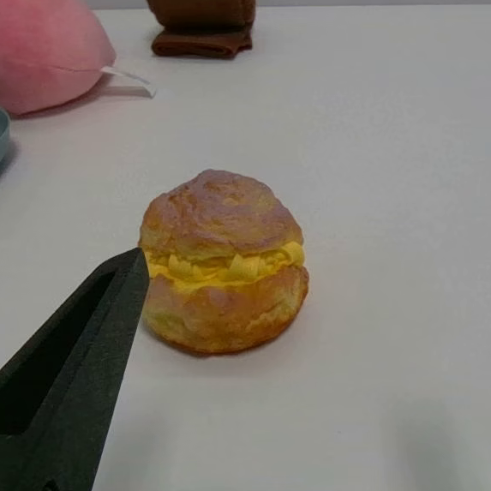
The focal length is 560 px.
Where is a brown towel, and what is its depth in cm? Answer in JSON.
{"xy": [201, 6], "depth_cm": 45.1}
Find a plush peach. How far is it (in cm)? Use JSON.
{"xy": [34, 51], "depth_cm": 35.9}
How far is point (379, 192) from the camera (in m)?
0.326
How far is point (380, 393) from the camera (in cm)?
22.4
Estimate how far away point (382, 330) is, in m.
0.249
